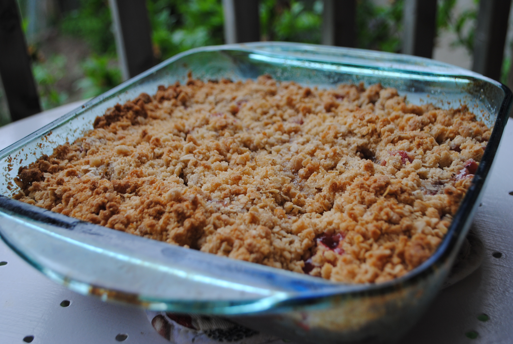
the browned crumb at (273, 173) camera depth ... 0.304 m
